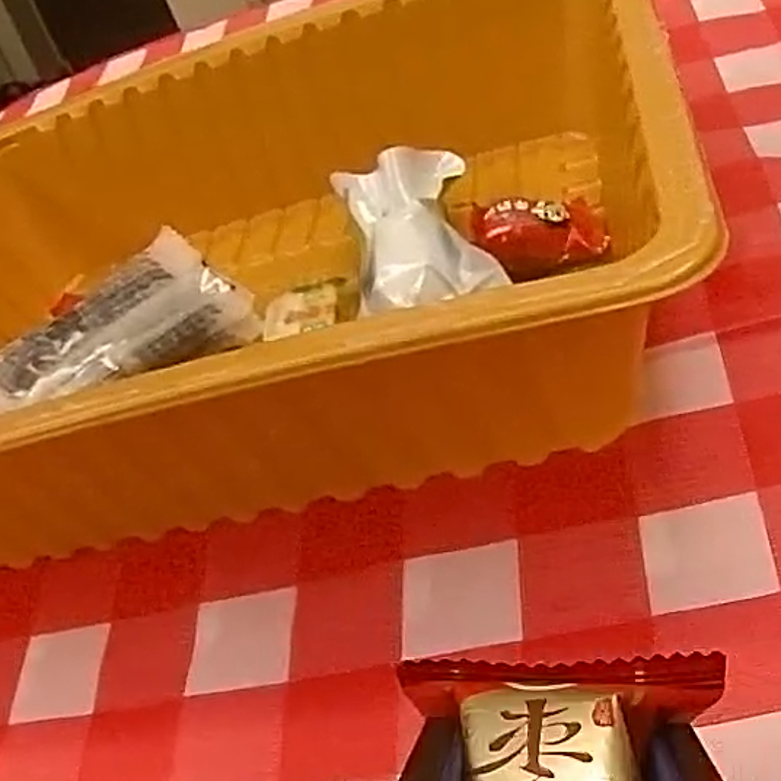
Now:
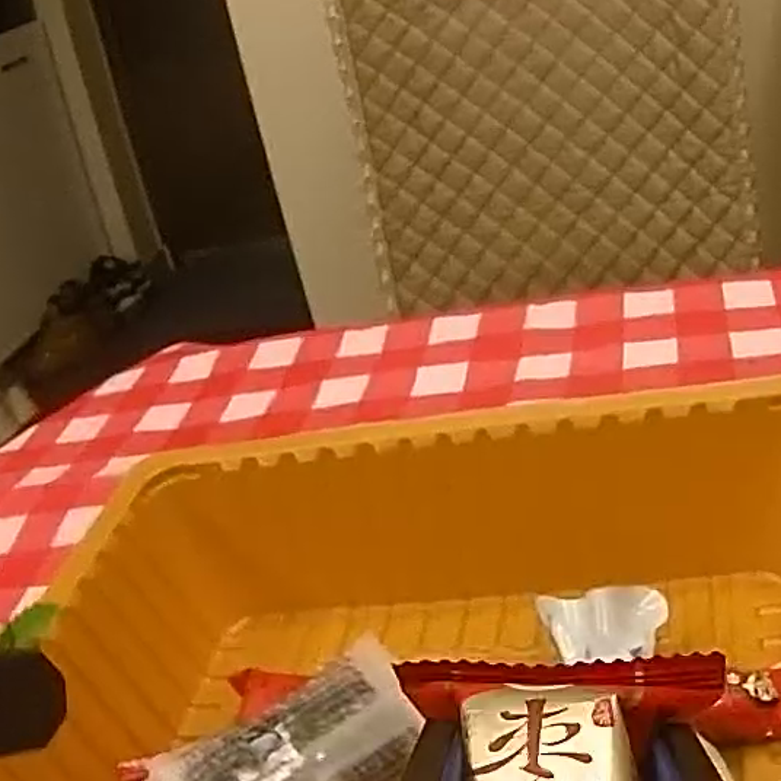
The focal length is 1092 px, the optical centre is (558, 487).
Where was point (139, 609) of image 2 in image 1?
out of view
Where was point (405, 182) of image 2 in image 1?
out of view
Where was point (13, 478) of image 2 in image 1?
out of view
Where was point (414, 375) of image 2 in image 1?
hidden
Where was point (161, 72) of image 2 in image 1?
out of view
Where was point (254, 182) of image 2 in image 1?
out of view
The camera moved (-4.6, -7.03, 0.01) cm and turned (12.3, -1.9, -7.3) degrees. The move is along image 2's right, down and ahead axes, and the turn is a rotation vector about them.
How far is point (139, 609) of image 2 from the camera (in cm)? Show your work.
Same point in image 1: out of view, so can't triangulate
Depth ~ 36.7 cm
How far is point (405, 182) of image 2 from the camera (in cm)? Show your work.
Same point in image 1: out of view, so can't triangulate
Depth ~ 113.7 cm
